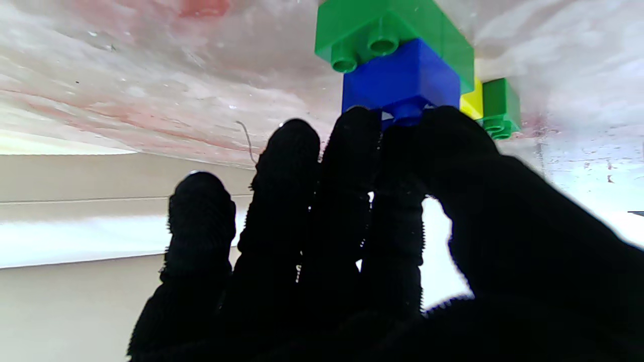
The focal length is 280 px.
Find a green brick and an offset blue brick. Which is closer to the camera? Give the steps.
Green brick: pixel (501, 103), depth ≈ 13.6 cm
Offset blue brick: pixel (405, 82), depth ≈ 9.3 cm
Comparison: 9.3 < 13.6
Closer: offset blue brick
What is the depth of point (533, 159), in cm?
26.8
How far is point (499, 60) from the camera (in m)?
0.124
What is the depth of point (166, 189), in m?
0.389
